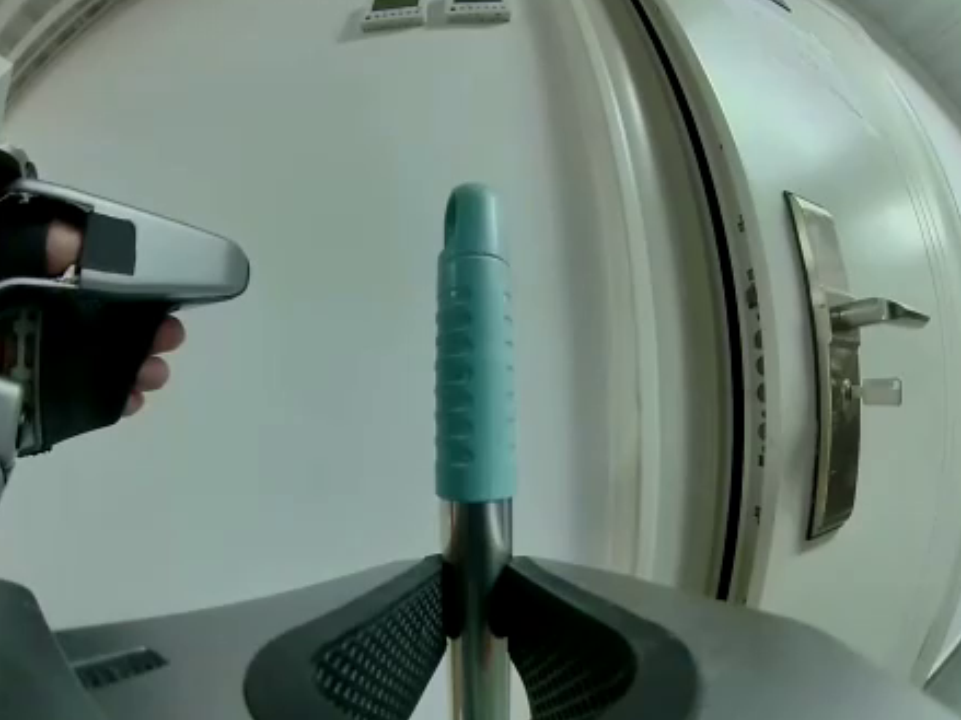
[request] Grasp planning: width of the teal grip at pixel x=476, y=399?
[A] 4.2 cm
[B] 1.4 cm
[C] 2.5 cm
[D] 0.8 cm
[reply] C
